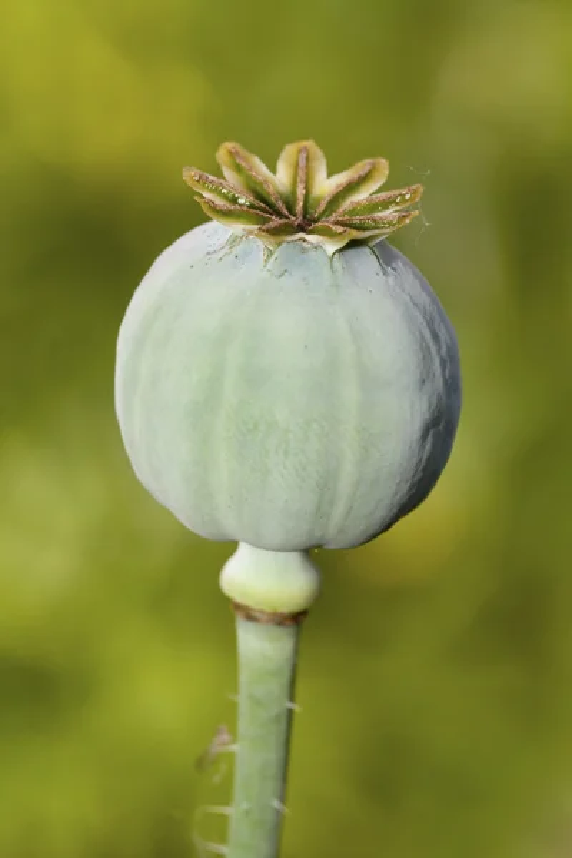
The longest measurement of the star-shaped stigma crown at column 303, row 198 is around 3 centimeters.
Looking through the camera, the star-shaped stigma crown at column 303, row 198 is about 19 centimeters away.
To fit around the poppy seed pod at column 288, row 359, the fingers should spread 4 centimeters.
